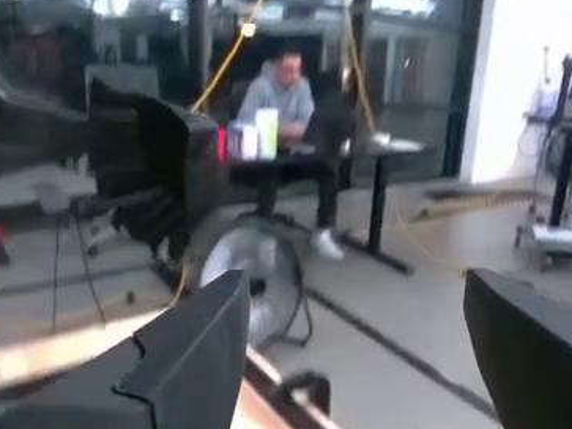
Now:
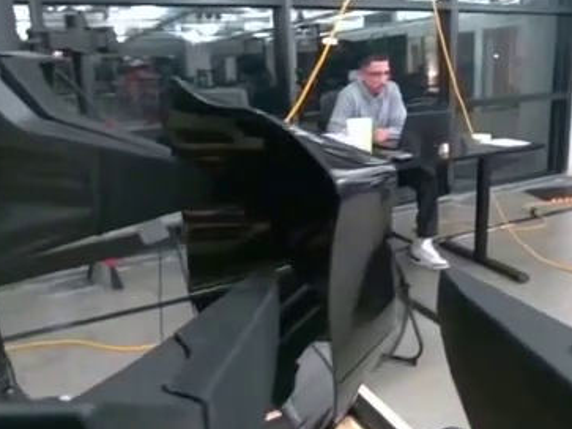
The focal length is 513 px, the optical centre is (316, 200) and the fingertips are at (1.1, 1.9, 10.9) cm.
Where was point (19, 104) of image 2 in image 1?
out of view
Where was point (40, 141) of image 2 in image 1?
[12, 108]
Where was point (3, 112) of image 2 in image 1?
out of view
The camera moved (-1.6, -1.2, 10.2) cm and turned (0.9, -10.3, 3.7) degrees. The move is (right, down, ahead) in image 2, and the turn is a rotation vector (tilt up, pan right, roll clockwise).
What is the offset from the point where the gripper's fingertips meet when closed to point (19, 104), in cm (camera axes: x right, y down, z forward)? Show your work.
In image 1: out of view, so can't triangulate
Depth by eye ≈ 14.1 cm
Right of the camera = (x - centre x) × depth / focal length = (19 - 316) × 14.1 / 513 = -8.2 cm
Down from the camera = (y - centre y) × depth / focal length = (104 - 200) × 14.1 / 513 = -2.6 cm
Offset = (right, down, depth) - fingertips = (-8.2, -2.6, 14.1) - (1.1, 1.9, 10.9) = (-9.3, -4.5, 3.2) cm
Would the fingertips close on that exact spot? no
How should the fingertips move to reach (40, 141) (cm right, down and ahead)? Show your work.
In image 1: (12, 108)
Lens distortion: small
Without the rotation = (12, 108) rotated by (-0.9, 10.3, -3.7) degrees = (122, 139)
Parallax in x = 122 - 40 = 82 px
Pixels from centre = 122 - 316 = -194 px
Depth = (focal length × move right - pixels from centre × move ahead) / parallax = (513 × (-1.6) - (-194) × 10.2) / 82 = (-820.8 - (-1978.8)) / 82 = 1158 / 82 = 14.1 cm
Right of the camera = (x - centre x) × depth / focal length = (40 - 316) × 14.1 / 513 = -7.6 cm
Down from the camera = (y - centre y) × depth / focal length = (141 - 200) × 14.1 / 513 = -1.6 cm
Offset = (right, down, depth) - fingertips = (-7.6, -1.6, 14.1) - (1.1, 1.9, 10.9) = (-8.7, -3.5, 3.2) cm
Would the fingertips close on that exact spot? no
